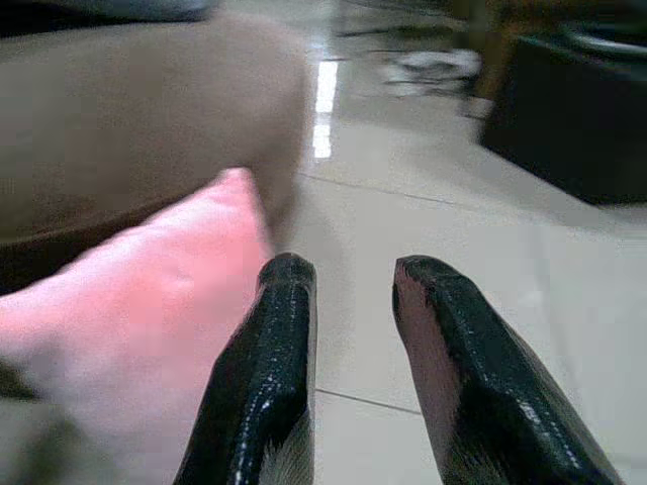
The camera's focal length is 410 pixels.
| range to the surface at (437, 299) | 7.2 cm |
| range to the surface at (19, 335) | 30.2 cm |
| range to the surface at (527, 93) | 101.7 cm |
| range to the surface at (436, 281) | 7.7 cm |
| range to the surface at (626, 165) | 90.5 cm |
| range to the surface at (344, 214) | 90.6 cm |
